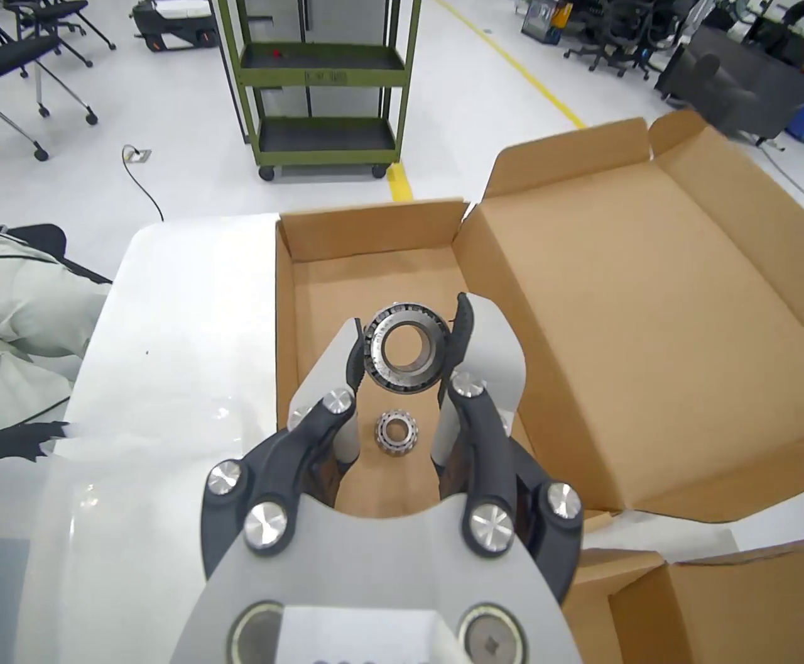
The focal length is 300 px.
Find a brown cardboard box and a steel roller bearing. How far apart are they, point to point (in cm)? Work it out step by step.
Brown cardboard box: at (649, 287), depth ≈ 24.6 cm
Steel roller bearing: at (409, 379), depth ≈ 12.5 cm
Difference in the image plane ≈ 22.3 cm
Depth difference = 24.6 − 12.5 = 12.1 cm
Straight-line distance = √(difference in the image plane² + depth difference²) = √(22.3² + 12.1²) = 25.4 cm
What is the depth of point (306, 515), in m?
0.060
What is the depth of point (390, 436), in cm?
25.9
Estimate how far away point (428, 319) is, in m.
0.127
